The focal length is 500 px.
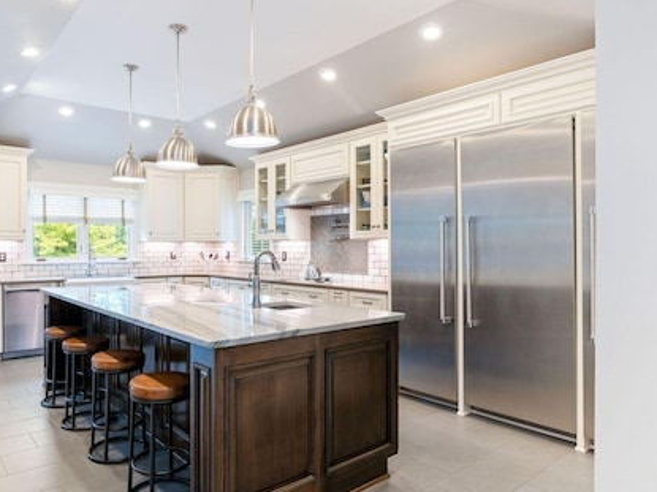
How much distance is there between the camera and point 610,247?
5.39 feet

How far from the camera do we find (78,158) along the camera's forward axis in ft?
21.0

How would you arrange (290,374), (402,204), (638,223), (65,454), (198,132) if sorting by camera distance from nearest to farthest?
(638,223) → (290,374) → (65,454) → (402,204) → (198,132)

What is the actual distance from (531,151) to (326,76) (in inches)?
79.3

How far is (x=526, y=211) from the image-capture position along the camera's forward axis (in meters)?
3.73

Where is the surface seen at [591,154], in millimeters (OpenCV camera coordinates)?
(1644, -589, 3403)

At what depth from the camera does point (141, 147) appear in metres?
6.77

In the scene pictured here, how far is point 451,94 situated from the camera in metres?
4.08

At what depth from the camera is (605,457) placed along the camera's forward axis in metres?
1.69

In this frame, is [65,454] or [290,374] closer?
[290,374]

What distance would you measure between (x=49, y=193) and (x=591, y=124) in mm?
6136

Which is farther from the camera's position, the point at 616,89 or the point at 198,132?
the point at 198,132

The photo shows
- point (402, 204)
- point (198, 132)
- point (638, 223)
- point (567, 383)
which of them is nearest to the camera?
point (638, 223)

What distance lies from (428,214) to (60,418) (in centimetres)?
337

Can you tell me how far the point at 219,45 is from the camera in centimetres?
410

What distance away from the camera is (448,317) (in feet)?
13.6

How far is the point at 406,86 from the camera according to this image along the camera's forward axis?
4527mm

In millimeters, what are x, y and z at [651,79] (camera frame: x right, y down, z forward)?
(920, -483, 1566)

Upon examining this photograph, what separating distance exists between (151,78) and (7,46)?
1.60m

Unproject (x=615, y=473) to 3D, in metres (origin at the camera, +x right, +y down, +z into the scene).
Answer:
(0.86, 0.70, 1.67)

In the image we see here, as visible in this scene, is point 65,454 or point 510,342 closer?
point 65,454

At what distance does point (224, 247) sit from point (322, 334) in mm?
5453

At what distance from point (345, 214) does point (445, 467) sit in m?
3.14
